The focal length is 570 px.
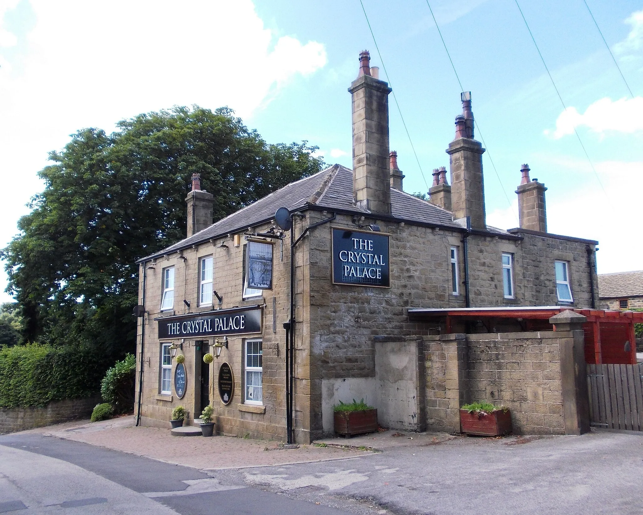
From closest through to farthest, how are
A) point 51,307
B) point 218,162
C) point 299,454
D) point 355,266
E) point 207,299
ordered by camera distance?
point 299,454 < point 355,266 < point 207,299 < point 51,307 < point 218,162

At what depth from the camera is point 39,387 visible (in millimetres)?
26547

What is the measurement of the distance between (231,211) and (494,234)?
1593 cm

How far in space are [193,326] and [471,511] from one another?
12.8m

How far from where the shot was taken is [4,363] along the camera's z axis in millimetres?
28500

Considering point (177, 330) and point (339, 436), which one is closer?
point (339, 436)

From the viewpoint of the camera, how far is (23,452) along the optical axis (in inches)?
595

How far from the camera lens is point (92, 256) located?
87.7ft

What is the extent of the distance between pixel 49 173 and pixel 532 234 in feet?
70.7

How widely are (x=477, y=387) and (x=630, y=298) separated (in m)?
31.6

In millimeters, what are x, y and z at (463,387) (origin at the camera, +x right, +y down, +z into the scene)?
(3093, 2830, 12375)

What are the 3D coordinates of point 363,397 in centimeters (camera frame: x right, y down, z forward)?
(103, 343, 1397)

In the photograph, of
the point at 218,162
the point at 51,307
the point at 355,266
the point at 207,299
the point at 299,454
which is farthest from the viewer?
the point at 218,162

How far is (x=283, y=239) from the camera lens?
567 inches

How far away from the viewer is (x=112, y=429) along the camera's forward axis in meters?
20.5

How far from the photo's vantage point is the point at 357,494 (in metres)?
7.72

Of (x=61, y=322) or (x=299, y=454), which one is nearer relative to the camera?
(x=299, y=454)

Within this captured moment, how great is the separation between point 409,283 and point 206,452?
6662 millimetres

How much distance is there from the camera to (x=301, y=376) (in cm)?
1341

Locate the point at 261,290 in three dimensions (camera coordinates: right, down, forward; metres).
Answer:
(-1.64, 0.89, 15.44)

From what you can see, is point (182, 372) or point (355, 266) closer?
point (355, 266)

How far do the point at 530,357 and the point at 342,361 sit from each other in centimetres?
440

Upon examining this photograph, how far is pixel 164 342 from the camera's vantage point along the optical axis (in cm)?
2016
